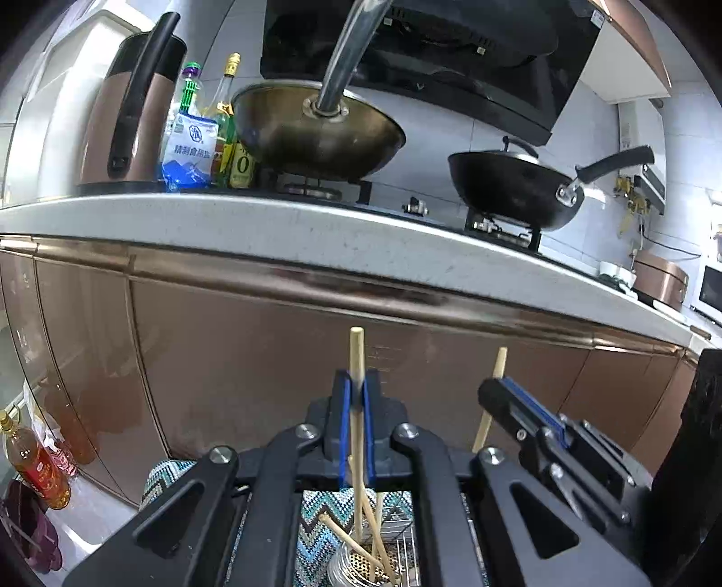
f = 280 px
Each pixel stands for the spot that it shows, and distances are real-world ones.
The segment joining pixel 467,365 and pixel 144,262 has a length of 34.1 centimeters.
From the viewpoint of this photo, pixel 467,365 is 26.3 centimeters away.
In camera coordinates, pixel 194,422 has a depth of 28.1 centimeters.
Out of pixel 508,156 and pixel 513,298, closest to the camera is pixel 513,298.
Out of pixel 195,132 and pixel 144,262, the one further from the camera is pixel 195,132.
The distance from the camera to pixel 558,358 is 27.3 centimeters.
